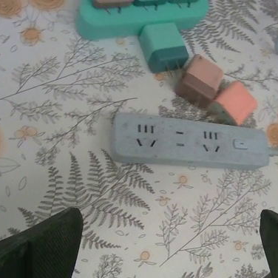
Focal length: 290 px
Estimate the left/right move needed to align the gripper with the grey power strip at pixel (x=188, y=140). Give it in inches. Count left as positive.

-0.7

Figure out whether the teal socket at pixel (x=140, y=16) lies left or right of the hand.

left

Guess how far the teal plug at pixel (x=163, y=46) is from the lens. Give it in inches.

12.3

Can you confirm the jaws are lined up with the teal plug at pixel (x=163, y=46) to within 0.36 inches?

nope

